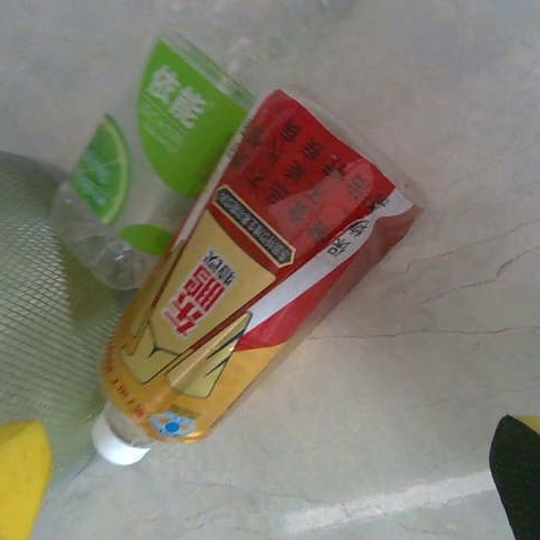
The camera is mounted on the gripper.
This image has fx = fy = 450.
**Question:** Which way would you flick the red-and-gold bottle near (247, 285), left or right from the camera's view, to shrink its gap to the green-labelled bottle near (161, 141)?
**Answer:** left

**Question:** Would sliding the red-and-gold bottle near (247, 285) a little rightward in the image bring it nearer to the green-labelled bottle near (161, 141)?
**Answer:** no

